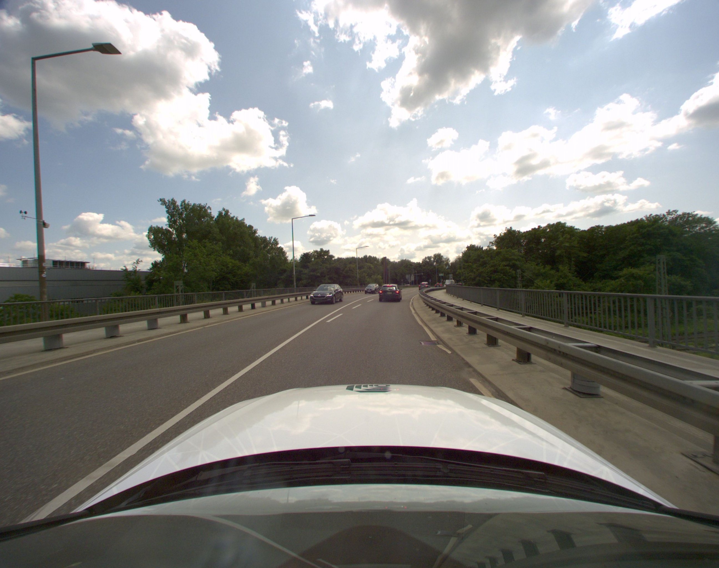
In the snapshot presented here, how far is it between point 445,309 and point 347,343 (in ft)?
13.1

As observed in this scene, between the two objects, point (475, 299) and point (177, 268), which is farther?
point (177, 268)

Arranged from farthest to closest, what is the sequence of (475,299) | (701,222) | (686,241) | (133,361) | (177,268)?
(701,222) > (686,241) > (177,268) > (475,299) > (133,361)

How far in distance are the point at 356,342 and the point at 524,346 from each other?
13.4 ft

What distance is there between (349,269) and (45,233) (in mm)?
45993

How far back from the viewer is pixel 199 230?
230 feet

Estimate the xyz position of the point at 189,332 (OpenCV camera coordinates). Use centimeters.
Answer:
(-553, 158, 852)

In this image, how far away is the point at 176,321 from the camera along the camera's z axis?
35.1 feet

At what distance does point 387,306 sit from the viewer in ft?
59.5

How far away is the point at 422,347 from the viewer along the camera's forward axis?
21.2ft

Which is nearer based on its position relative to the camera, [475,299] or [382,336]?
[382,336]

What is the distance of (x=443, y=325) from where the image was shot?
355 inches

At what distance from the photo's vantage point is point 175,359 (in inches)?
215

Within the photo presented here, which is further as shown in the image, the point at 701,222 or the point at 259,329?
the point at 701,222

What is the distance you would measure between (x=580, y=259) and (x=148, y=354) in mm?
86863

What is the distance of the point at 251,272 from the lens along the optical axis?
2256 inches

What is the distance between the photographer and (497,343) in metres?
5.93

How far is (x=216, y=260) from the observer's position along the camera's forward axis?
5525 cm

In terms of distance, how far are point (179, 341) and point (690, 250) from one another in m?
90.3

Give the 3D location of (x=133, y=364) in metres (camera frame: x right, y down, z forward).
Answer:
(-4.39, 1.54, 5.11)

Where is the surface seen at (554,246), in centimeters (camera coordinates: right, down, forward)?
(4703, -879, 6649)

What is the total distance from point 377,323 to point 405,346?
397 cm

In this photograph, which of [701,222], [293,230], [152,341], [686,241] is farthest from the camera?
[701,222]
